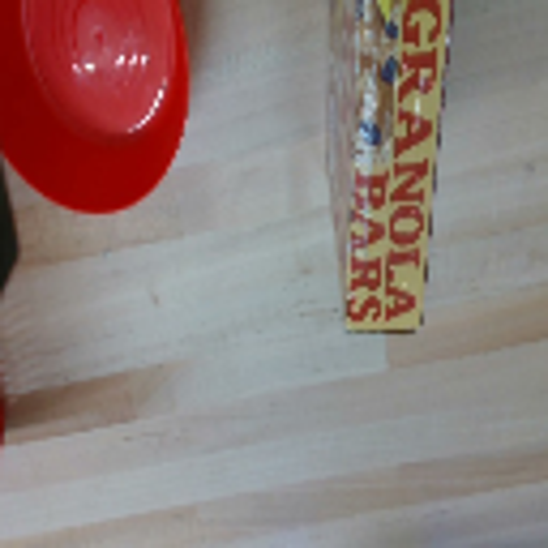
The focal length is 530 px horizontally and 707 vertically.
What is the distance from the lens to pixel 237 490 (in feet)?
1.439

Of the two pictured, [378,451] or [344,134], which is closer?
[344,134]

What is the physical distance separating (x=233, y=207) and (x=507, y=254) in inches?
7.60

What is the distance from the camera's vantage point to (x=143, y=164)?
1.063 ft

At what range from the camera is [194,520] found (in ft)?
1.472

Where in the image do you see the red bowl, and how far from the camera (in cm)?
[92, 96], 33.5 cm

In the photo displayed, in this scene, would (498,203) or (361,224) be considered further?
(498,203)

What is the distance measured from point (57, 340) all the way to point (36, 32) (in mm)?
160

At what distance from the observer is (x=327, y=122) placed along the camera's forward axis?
0.326 meters

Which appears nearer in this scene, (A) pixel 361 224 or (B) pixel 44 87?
(A) pixel 361 224

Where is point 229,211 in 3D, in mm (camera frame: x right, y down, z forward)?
(-31, -31, 357)

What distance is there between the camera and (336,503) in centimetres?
44.5

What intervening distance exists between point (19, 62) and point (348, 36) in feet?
0.700

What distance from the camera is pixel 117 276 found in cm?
37.1

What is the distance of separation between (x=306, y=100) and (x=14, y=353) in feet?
0.824

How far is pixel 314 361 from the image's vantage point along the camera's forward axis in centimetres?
39.7

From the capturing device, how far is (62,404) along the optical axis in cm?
40.7

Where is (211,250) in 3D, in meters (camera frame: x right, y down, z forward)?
(-0.044, -0.012, 0.366)
